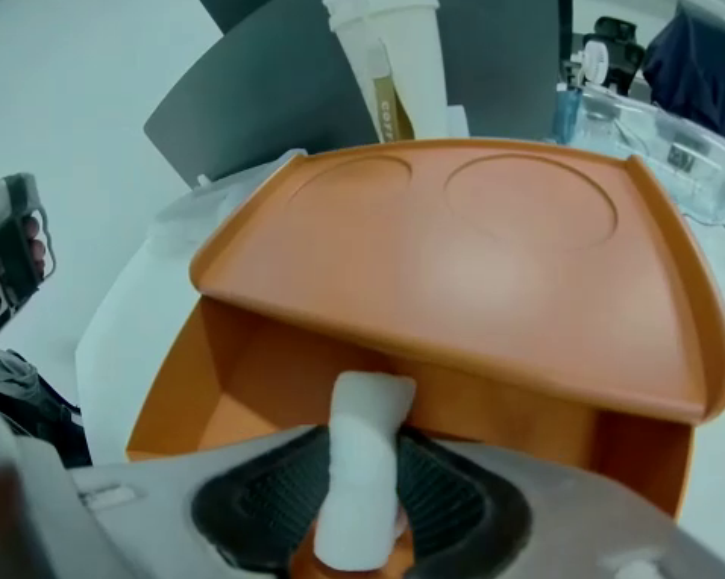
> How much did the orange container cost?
The photo gives no way to tell what the orange container cost.
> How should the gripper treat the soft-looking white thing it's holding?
Hold it with a light, steady squeeze so it doesn't get crushed or slip out.
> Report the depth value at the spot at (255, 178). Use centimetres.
27.2
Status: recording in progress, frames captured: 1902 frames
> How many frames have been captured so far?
1902 frames
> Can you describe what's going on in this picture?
A gripper with black fingers is holding a white, roll-shaped object over an open orange container on a white table. Behind the container are a tall pale cup and a dark grey panel, with a clear plastic bin off to the right. Part of someone's hand holding a dark device shows at the left edge.
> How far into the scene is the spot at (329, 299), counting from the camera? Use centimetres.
8.7
